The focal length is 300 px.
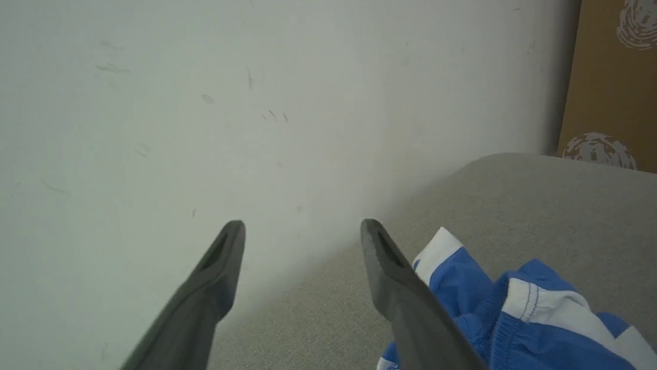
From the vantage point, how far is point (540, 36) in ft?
2.528

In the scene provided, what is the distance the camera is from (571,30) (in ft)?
2.836

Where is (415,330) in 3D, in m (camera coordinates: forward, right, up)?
(0.066, 0.019, -0.033)

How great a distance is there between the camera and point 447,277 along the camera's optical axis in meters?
0.243

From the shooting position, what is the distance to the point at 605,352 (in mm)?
166

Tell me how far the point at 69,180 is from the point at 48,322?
0.189 m

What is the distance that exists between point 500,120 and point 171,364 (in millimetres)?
899

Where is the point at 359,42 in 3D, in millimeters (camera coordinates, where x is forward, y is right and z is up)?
(459, 49, 223)

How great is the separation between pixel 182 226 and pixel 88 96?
0.191 m

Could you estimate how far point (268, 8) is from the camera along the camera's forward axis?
36.3 centimetres

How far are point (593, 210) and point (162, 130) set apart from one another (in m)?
0.559

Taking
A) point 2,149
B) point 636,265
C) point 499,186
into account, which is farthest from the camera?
point 499,186

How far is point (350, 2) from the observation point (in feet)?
1.402

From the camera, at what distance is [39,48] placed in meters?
0.252

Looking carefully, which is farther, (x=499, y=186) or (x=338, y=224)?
(x=338, y=224)

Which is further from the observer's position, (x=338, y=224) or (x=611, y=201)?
(x=338, y=224)

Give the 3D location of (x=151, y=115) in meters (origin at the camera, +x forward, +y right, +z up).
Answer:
(0.327, -0.205, 0.080)

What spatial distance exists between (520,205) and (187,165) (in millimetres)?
468

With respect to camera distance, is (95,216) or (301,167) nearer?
(95,216)

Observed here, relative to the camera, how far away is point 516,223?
1.311ft

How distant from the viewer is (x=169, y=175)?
36.2cm

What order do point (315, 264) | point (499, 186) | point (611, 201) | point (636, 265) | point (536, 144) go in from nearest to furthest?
point (636, 265), point (611, 201), point (499, 186), point (315, 264), point (536, 144)

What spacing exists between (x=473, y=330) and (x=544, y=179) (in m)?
0.402
